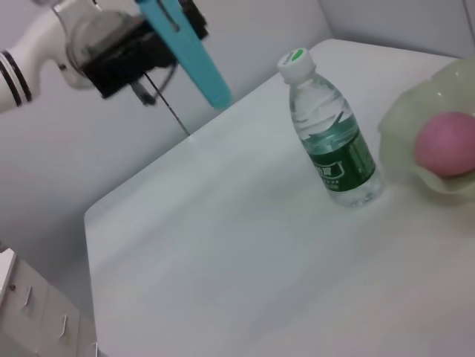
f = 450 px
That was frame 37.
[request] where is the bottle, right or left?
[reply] right
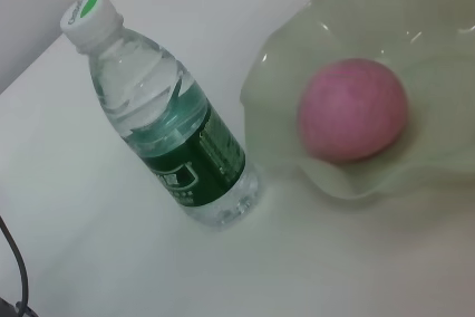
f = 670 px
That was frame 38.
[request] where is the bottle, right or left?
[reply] left
